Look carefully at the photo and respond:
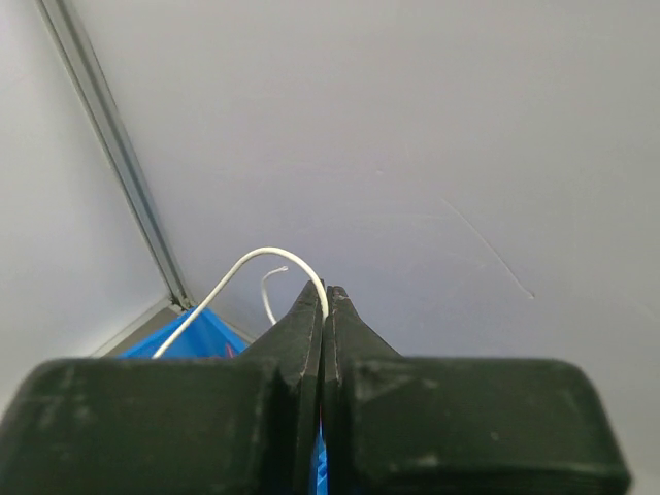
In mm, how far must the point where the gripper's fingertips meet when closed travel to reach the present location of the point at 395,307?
316

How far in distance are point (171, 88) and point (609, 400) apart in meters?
0.549

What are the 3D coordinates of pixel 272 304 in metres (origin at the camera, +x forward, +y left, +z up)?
(0.630, 0.092, -0.090)

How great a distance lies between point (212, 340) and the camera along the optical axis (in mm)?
623

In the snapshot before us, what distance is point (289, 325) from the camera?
0.333ft

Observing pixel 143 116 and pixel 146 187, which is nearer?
pixel 143 116

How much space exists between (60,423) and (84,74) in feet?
2.068

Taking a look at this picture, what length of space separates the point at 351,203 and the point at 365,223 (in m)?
0.024

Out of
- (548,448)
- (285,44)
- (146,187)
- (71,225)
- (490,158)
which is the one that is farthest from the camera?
(146,187)

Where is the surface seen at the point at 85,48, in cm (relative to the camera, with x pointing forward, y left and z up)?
(51.3, 31.7, 25.5)

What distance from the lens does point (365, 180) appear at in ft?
1.224

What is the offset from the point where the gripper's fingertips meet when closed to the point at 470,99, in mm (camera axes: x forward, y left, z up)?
(127, -98, 119)

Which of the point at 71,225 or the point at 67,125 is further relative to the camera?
the point at 71,225

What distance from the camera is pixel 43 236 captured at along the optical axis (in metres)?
0.573

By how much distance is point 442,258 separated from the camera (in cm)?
37.1

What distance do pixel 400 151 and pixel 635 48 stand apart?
16.2cm

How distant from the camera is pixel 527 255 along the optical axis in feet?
1.043

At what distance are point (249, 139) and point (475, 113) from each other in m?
0.249

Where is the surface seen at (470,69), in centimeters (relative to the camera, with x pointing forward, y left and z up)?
(26.5, -9.2, 11.7)

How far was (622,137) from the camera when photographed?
0.237 m

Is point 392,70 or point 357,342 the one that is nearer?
point 357,342

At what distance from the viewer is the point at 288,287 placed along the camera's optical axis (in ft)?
1.865

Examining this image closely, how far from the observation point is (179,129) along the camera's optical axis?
506mm

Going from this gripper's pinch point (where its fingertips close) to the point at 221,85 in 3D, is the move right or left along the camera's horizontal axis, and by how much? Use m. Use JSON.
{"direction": "left", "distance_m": 0.111}

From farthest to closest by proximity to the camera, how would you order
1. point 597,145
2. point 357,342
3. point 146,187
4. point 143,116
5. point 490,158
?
point 146,187, point 143,116, point 490,158, point 597,145, point 357,342

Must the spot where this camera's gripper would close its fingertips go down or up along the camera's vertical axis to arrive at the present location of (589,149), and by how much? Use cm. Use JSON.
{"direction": "up", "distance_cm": 7.9}

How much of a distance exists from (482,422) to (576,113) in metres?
0.270
